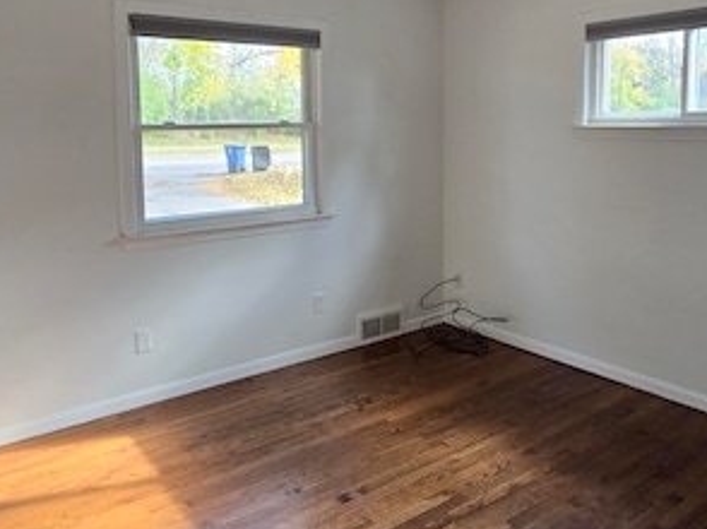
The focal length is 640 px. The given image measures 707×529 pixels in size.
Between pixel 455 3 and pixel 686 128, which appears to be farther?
pixel 455 3

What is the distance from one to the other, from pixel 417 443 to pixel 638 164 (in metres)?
1.80

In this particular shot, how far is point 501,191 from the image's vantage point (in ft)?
13.3

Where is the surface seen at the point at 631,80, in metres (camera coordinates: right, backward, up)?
(1.49, -3.33, 1.00)

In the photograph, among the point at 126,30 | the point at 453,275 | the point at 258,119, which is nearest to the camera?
the point at 126,30

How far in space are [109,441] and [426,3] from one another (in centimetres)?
315

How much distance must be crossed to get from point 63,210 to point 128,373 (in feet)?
2.92

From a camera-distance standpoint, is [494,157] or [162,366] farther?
[494,157]

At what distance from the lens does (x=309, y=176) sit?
12.6 feet

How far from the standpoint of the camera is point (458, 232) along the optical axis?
4431 millimetres

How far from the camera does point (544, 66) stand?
362 cm

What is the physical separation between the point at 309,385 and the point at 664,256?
1.98 metres

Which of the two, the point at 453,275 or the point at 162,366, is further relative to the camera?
the point at 453,275

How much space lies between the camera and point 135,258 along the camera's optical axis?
10.7 feet

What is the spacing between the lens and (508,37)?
3.78 metres

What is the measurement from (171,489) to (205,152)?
1.65 meters

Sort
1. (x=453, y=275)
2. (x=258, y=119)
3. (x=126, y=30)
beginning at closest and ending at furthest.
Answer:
1. (x=126, y=30)
2. (x=258, y=119)
3. (x=453, y=275)

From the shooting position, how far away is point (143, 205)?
3231 millimetres

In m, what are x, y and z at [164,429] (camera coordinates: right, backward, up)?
(-0.88, -3.16, -0.74)

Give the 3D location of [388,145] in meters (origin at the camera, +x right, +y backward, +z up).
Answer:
(0.23, -4.08, 0.79)

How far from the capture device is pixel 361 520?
2.47 meters

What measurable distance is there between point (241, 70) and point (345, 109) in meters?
0.70

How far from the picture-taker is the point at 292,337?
12.8 feet
